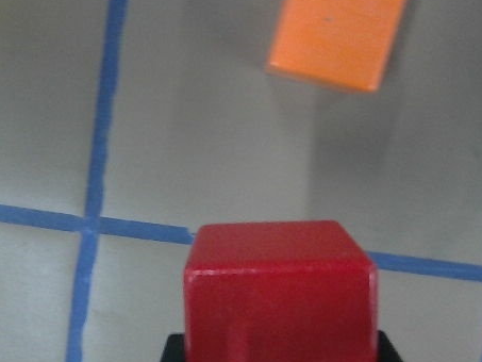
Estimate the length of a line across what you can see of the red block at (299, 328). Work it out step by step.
Physical size ≈ 4.9 cm
Endpoints: (186, 328), (376, 328)
Size in the image = 376 - 186 = 190 px
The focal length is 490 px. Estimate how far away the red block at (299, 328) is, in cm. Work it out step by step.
Distance = focal length · physical size / size in the image = 490 · 4.9 / 190 = 12.6 cm
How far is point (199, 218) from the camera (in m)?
0.279
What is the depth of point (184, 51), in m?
0.264
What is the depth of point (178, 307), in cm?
28.7
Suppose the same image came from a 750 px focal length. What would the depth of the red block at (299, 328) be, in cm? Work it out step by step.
Distance = focal length · physical size / size in the image = 750 · 4.9 / 190 = 19.3 cm
